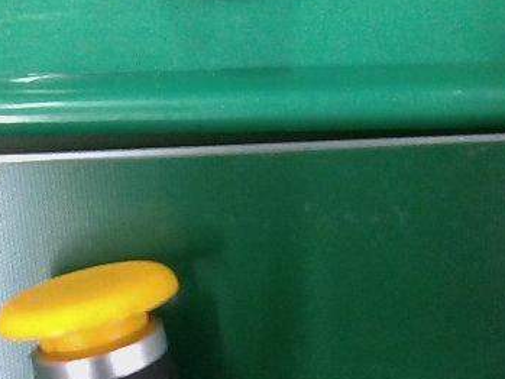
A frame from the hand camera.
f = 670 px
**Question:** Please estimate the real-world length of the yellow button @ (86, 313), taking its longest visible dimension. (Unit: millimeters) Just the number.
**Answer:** 36

